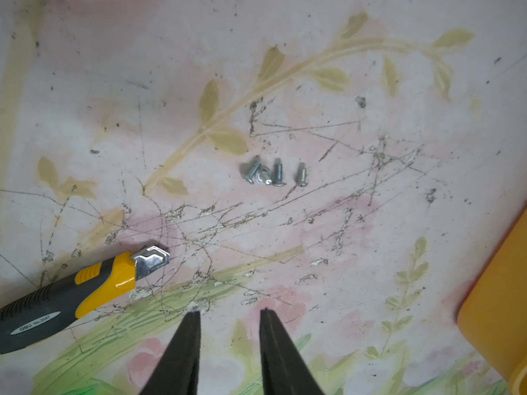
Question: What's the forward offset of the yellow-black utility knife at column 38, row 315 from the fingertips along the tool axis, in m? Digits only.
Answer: 0.050

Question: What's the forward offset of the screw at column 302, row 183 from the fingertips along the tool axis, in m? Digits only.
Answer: 0.099

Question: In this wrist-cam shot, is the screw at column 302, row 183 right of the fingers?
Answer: Yes

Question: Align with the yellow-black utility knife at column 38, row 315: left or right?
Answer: left

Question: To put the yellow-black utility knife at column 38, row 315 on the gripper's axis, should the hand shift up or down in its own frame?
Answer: down

